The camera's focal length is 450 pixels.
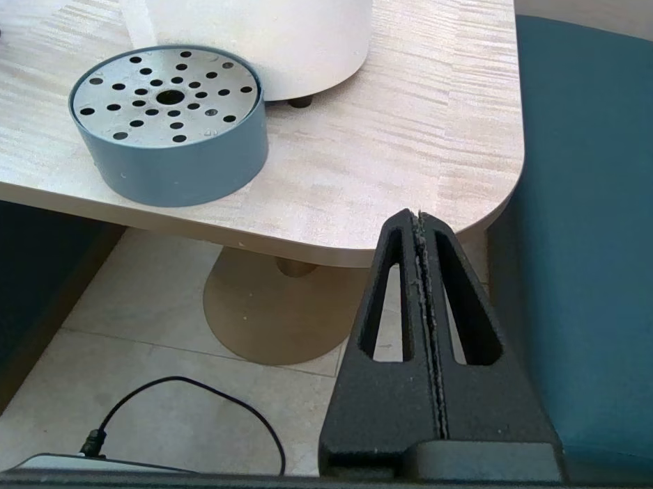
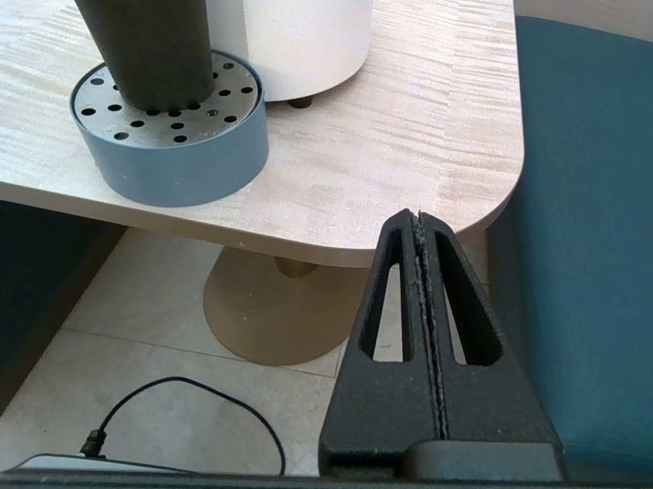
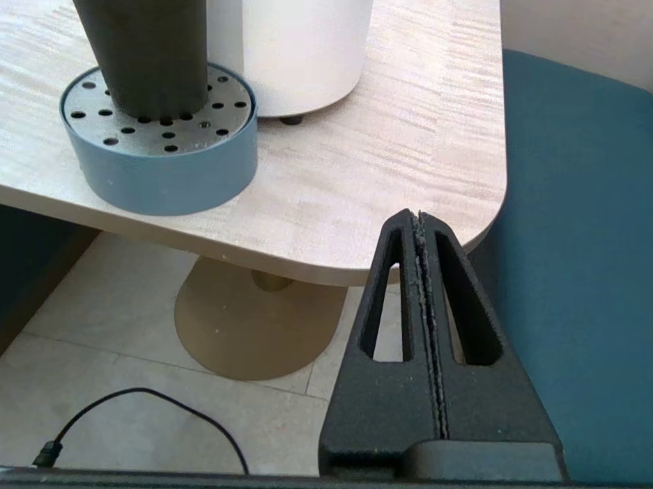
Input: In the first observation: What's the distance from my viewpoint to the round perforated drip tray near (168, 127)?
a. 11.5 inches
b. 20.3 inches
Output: a
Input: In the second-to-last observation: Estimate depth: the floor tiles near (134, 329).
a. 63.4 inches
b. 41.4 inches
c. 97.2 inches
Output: b
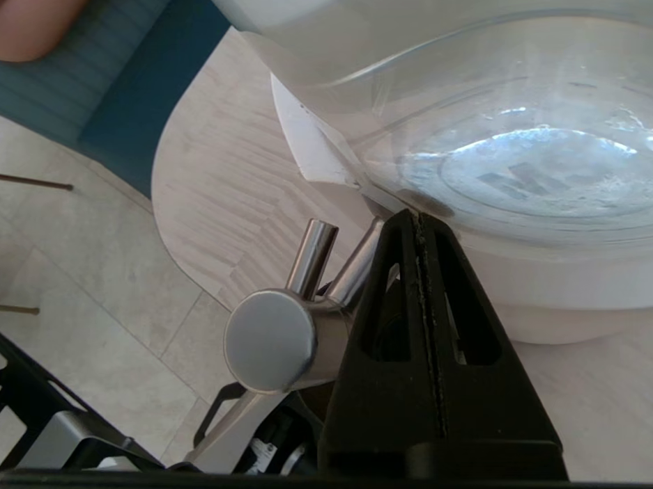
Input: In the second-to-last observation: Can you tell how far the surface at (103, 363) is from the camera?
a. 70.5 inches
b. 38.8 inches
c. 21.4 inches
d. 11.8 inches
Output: b
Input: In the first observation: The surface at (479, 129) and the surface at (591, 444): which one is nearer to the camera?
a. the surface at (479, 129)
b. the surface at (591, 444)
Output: a
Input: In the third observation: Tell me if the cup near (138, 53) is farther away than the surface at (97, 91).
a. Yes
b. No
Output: b
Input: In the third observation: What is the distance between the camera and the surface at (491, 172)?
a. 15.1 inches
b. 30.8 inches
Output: a
